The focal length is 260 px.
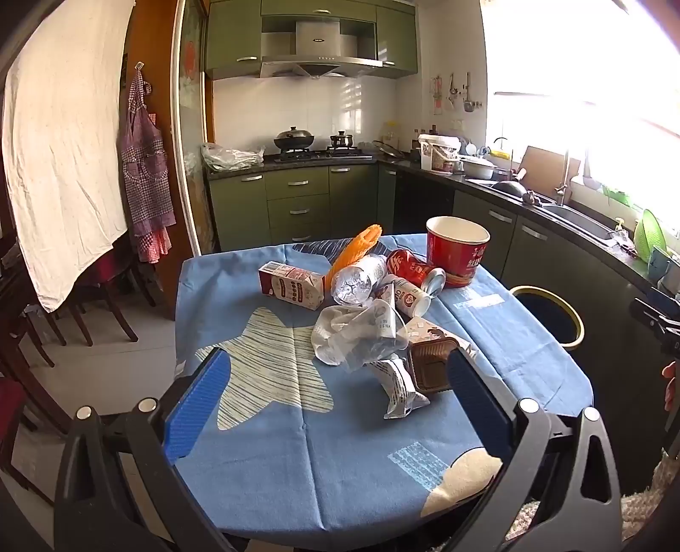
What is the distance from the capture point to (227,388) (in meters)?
0.293

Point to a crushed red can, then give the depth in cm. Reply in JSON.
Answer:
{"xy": [415, 268], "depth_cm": 44.3}

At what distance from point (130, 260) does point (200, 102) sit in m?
1.202

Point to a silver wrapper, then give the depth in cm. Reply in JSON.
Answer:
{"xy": [400, 389], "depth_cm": 25.5}

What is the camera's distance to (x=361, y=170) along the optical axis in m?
1.872

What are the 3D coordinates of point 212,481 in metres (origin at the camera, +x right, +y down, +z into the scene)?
(-0.129, 0.210, 0.184)

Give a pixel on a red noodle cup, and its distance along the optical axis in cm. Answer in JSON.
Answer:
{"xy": [457, 251], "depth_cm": 43.6}

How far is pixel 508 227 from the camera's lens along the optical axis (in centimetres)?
89.7

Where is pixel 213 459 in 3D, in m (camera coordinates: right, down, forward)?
(-0.133, 0.196, 0.208)

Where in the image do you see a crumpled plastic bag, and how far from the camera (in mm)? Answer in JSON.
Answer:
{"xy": [357, 338], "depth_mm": 349}

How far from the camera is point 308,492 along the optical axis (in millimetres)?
187

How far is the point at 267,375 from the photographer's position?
0.318m

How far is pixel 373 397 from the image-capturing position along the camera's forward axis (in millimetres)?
288

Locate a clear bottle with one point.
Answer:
(359, 278)

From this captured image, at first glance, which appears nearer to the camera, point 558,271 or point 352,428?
point 352,428

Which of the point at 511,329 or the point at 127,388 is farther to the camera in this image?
the point at 127,388

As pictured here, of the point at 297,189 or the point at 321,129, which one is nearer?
the point at 297,189

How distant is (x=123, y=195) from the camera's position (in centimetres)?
89.9

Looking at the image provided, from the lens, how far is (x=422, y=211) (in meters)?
1.478

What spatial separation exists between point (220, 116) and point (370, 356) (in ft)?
7.624

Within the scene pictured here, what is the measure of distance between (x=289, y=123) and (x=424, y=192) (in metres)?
1.389

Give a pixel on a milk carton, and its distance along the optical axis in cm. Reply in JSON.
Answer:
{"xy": [291, 285], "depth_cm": 43.0}

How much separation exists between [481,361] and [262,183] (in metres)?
1.766
